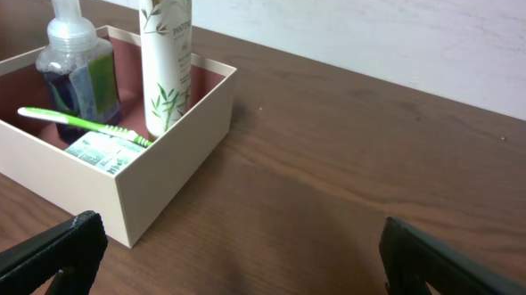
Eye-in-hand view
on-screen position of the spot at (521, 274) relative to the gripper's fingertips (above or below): below
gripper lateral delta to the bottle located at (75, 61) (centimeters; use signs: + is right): -15.9
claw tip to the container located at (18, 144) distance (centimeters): 21.7
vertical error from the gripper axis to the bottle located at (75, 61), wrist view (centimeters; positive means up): 1.9
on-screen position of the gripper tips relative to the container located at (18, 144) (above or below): below
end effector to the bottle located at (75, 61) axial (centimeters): 20.8
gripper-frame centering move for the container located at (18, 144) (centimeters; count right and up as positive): -17.3, -3.0
